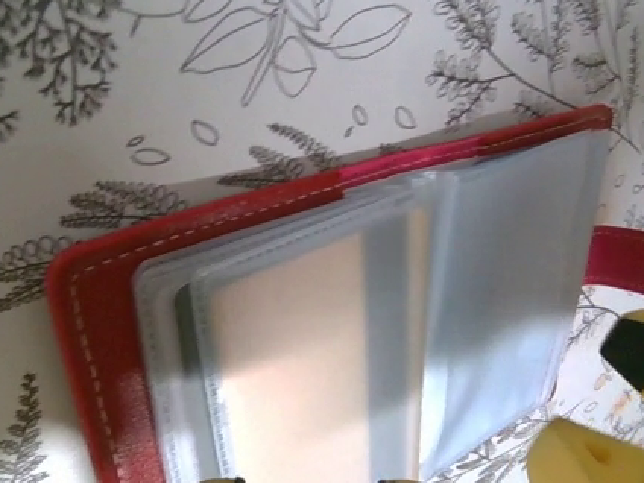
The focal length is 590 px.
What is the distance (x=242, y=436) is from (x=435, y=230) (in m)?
0.061

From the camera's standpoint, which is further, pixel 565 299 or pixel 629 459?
pixel 565 299

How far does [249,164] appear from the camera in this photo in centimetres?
10.7

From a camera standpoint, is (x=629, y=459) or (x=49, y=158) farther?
(x=629, y=459)

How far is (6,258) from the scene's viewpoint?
8.4 cm

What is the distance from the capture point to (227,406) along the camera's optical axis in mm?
107

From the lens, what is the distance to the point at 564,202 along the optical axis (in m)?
0.174

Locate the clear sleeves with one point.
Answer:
[304,357]

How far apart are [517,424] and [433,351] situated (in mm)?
86

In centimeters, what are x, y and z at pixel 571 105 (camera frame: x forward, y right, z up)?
(16.9, 6.9, 3.7)

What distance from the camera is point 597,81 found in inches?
6.86

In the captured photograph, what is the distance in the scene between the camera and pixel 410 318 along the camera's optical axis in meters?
0.136

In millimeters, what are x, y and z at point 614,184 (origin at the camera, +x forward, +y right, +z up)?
(202, 97, 19)

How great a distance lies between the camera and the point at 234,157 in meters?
0.104

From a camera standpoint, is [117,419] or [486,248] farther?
[486,248]

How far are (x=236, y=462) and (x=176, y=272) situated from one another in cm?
4.3

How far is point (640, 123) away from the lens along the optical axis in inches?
7.85

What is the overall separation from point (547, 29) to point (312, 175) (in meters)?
0.079
